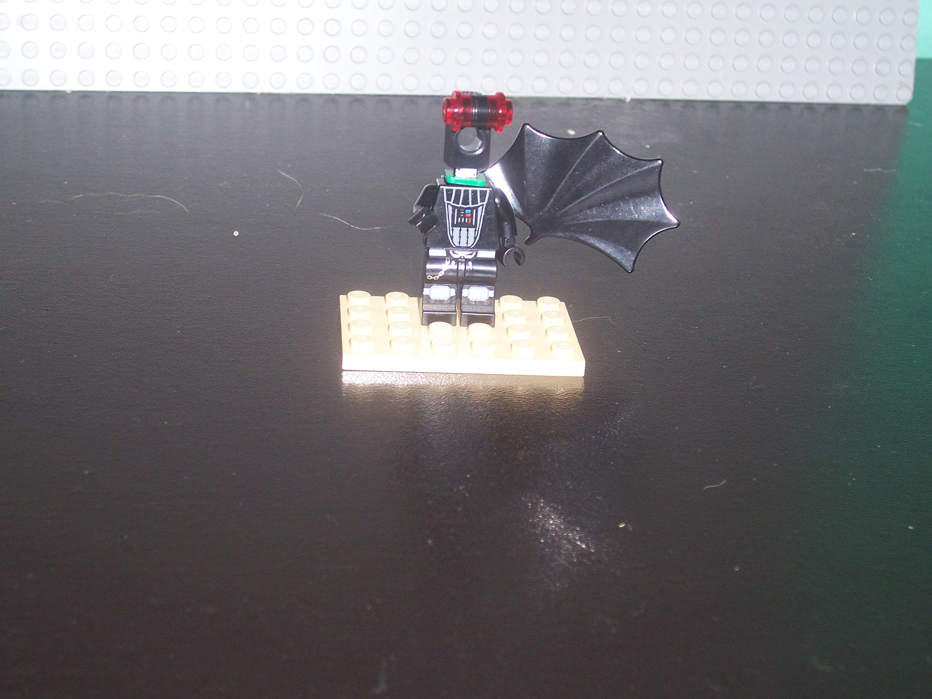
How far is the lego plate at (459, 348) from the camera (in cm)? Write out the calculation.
Edge pixels: (340, 331), (577, 338)
Actual span ≈ 4.8 cm
Span in the image = √((577 - 340)² + (338 - 331)²) = 237 px
Focal length ≈ 1780 px
Distance from the camera = focal length · actual span / span in the image = 1780 · 4.8 / 237 = 36.1 cm
